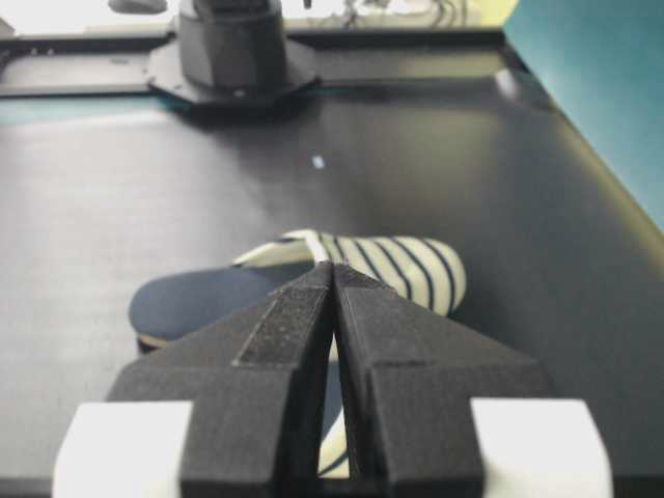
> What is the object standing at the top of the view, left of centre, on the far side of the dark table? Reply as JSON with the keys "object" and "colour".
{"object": "a round column-like base on a wide angular plate", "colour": "dark grey"}
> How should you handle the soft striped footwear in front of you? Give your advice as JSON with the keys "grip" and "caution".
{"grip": "pinch the fabric upper or the edge of the sole gently", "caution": "the fabric may fold or shift, so check the hold before lifting"}
> Say the depth of point (54, 268).
Maybe 57.3cm.
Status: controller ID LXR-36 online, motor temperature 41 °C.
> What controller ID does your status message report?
The controller ID reported is LXR-36.
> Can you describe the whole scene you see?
Your dark gripper fingers, with white parts on either side, reach over a dark tabletop where slippers with navy soles and cream-and-navy striped fabric are lying. A dark grey column-like base stands at the far edge of the table. A teal surface is visible along the right side, and the background at the top is bright.
> The slipper at (384, 268): more than 73cm from the lens or not?
No
